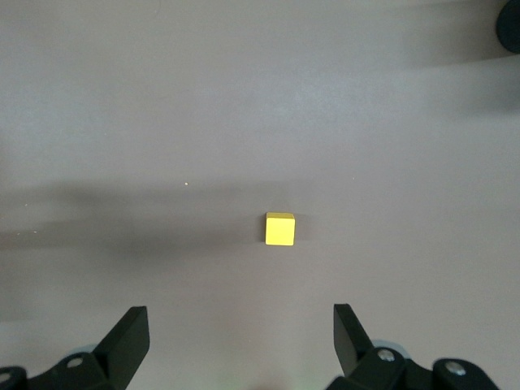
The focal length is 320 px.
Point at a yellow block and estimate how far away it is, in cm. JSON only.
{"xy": [280, 230], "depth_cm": 54.8}
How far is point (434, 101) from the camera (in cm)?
54.9
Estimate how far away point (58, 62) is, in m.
0.55
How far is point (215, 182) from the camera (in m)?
0.58
